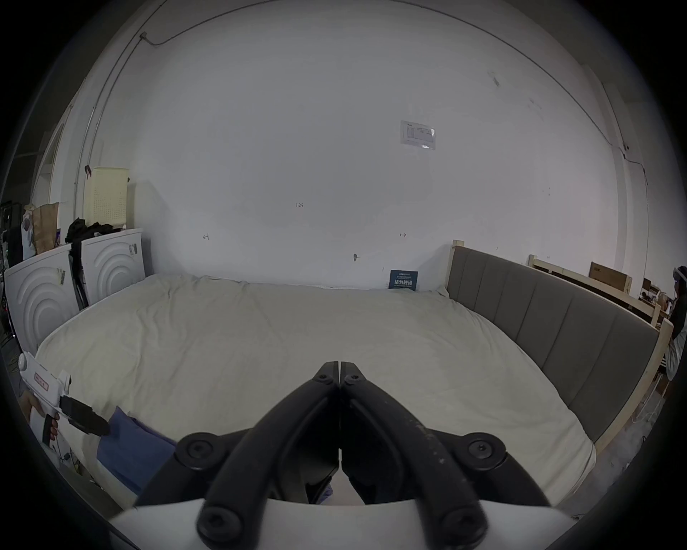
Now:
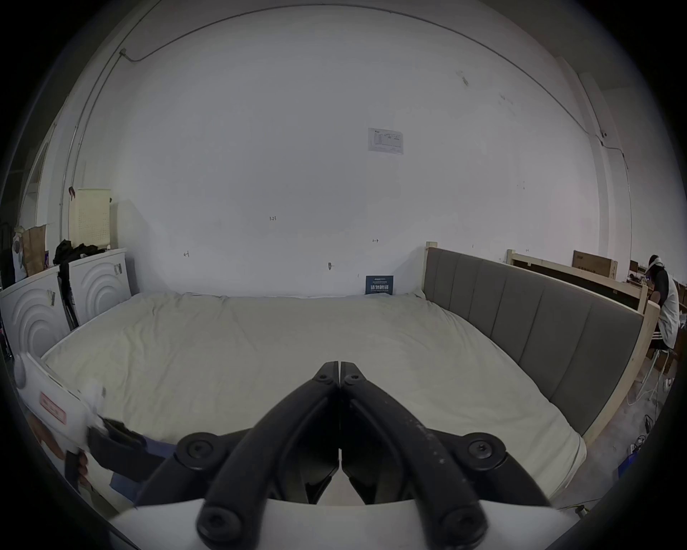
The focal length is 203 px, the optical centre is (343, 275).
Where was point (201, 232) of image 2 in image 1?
[223, 215]
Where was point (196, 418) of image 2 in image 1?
[217, 412]
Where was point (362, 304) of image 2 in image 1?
[386, 299]
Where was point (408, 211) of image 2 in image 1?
[437, 207]
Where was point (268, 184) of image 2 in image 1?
[296, 170]
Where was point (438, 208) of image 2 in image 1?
[466, 207]
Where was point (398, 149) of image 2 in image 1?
[430, 144]
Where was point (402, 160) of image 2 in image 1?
[434, 156]
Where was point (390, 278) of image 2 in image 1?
[414, 274]
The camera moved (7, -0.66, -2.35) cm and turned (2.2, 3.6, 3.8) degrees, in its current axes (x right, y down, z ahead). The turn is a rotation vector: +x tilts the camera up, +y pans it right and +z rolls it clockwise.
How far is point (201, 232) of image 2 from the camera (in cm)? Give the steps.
Match in image 1: (223, 215)
Lens distortion: too large to triangulate
Estimated depth ≈ 109.1 cm
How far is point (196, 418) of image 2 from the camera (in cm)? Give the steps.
Match in image 1: (217, 412)
Lens distortion: too large to triangulate
Estimated depth ≈ 30.7 cm
